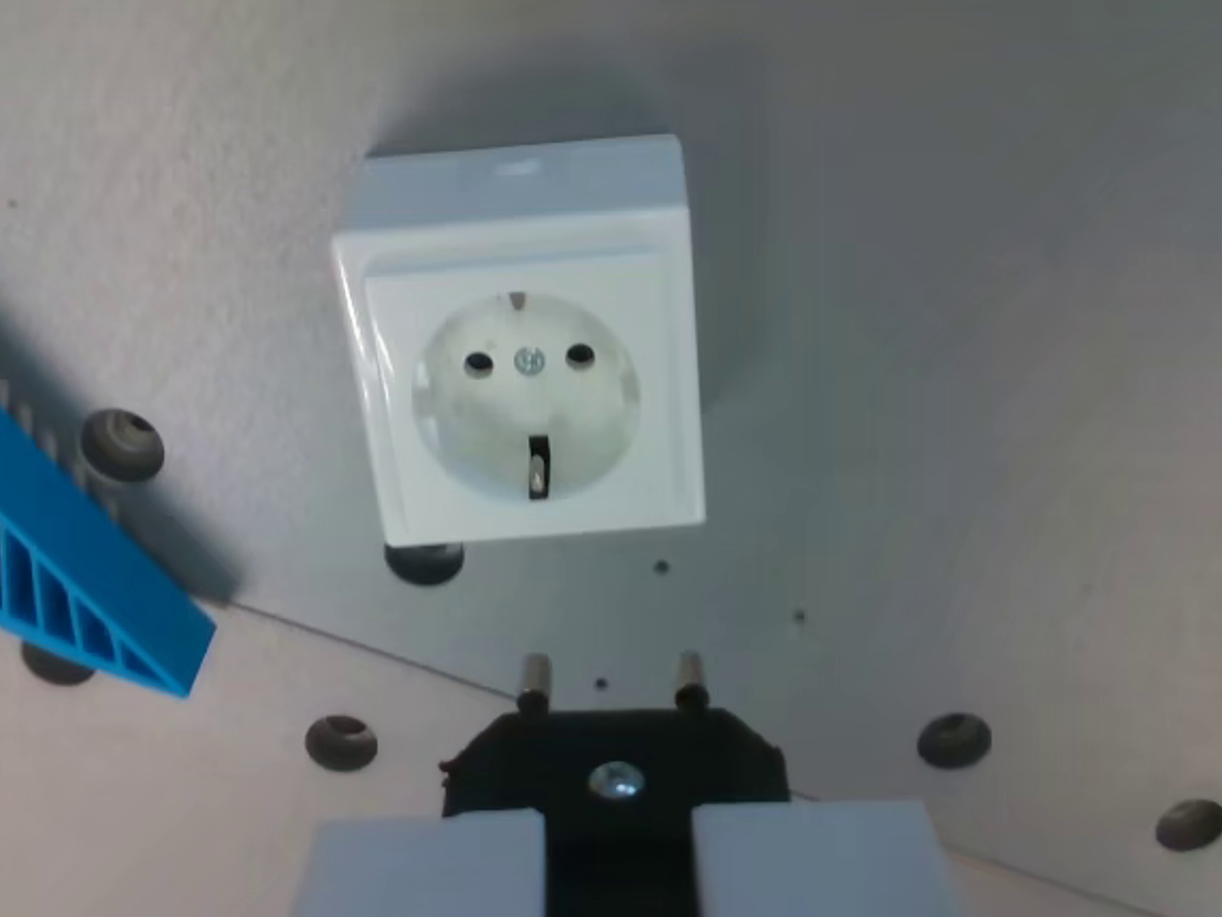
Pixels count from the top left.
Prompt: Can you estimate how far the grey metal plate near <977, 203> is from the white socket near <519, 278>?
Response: 10.2 cm

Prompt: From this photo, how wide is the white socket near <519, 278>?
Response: 5.9 cm

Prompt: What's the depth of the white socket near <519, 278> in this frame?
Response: 21.8 cm

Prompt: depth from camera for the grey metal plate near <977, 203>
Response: 26.1 cm

